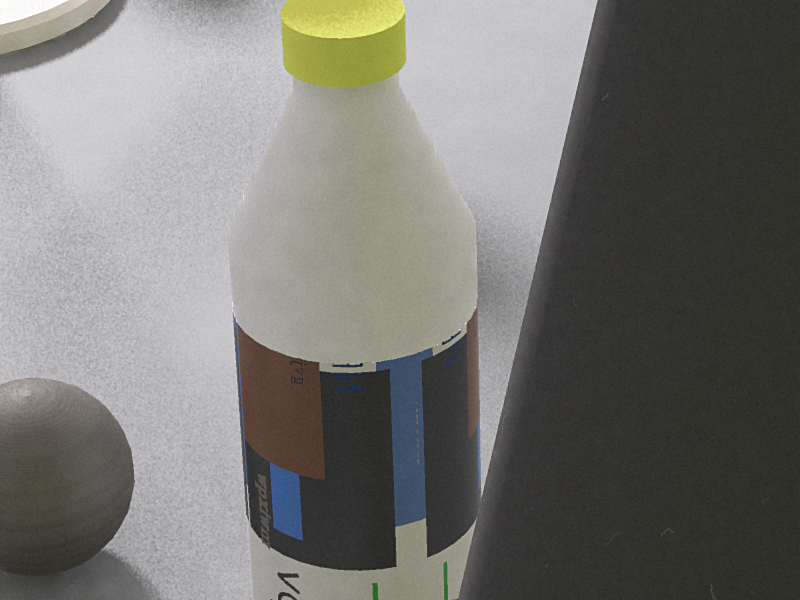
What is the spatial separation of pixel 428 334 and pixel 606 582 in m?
0.362

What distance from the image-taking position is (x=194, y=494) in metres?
0.886

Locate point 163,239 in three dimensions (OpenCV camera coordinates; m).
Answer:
(-0.082, -0.021, 1.019)

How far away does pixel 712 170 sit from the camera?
33.4 cm

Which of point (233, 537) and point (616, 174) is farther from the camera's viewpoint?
point (233, 537)

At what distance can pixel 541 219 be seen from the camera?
1.023 meters

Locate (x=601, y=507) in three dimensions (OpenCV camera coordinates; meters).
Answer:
(0.025, 0.025, 0.361)

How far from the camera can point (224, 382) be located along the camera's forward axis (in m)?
0.939

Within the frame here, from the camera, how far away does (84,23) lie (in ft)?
3.832

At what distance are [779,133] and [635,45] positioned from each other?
0.021m

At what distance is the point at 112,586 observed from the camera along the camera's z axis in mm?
847

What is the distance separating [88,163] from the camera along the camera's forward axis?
1068mm

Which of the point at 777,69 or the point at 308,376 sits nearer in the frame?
the point at 777,69

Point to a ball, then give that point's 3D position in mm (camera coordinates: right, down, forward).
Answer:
[59,476], at (-95, 49, 819)

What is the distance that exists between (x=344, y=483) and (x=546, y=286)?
0.382 meters

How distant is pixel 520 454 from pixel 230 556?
19.41 inches

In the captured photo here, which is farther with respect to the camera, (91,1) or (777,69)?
(91,1)

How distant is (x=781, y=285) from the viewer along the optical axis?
13.29 inches
